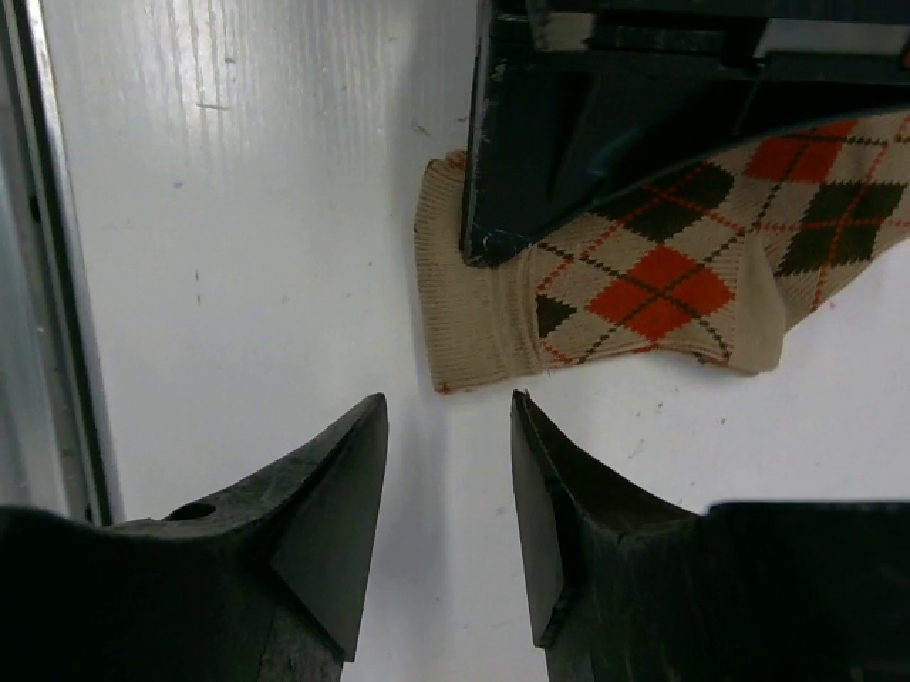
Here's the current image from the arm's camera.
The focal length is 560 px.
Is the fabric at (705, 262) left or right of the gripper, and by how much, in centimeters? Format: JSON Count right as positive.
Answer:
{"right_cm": 9.3}
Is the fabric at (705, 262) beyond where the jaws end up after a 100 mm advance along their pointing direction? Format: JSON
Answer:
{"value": false}
